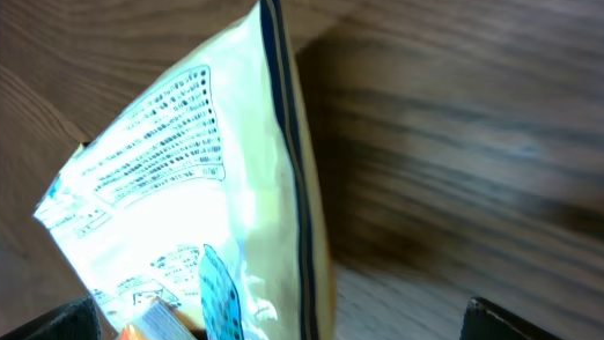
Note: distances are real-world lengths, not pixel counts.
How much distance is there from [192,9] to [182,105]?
108 millimetres

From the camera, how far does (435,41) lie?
0.452 ft

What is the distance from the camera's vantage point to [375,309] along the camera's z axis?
0.16 meters

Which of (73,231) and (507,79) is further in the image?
(73,231)

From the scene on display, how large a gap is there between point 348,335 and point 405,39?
124mm

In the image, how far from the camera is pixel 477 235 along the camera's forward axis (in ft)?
0.44

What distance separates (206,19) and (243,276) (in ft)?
0.48

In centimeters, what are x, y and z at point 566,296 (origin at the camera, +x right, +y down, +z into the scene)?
(8.3, 4.0, 12.2)

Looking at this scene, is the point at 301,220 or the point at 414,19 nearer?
the point at 301,220

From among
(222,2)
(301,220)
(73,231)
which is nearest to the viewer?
(301,220)

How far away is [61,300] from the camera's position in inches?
12.40

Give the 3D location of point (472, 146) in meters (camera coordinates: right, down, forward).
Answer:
(0.059, -0.008, 0.134)

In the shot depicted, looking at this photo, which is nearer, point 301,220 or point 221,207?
point 301,220

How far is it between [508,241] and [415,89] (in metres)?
0.06

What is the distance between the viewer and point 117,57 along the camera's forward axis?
24.4 centimetres

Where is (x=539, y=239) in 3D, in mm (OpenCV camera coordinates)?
(76, 23, 125)

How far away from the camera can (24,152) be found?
333 millimetres

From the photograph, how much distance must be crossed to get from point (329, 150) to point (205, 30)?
0.322ft

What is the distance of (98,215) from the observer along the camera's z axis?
6.29 inches

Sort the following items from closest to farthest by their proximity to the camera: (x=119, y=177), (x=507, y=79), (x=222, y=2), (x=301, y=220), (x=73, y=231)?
(x=301, y=220)
(x=507, y=79)
(x=119, y=177)
(x=73, y=231)
(x=222, y=2)

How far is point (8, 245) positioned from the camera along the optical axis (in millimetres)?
374

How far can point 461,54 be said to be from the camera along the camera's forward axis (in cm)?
13.4

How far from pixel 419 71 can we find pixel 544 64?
0.125 feet
